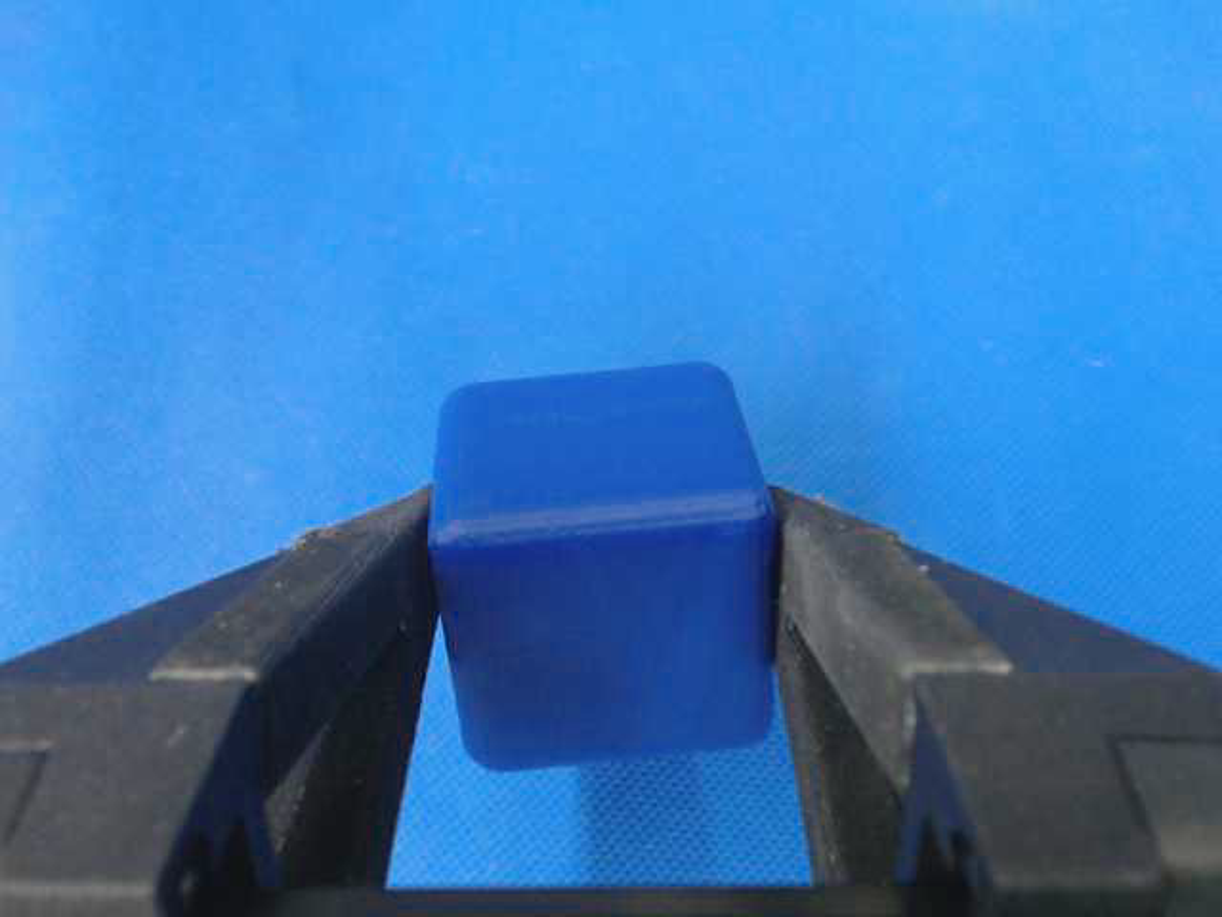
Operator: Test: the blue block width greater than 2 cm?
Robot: yes
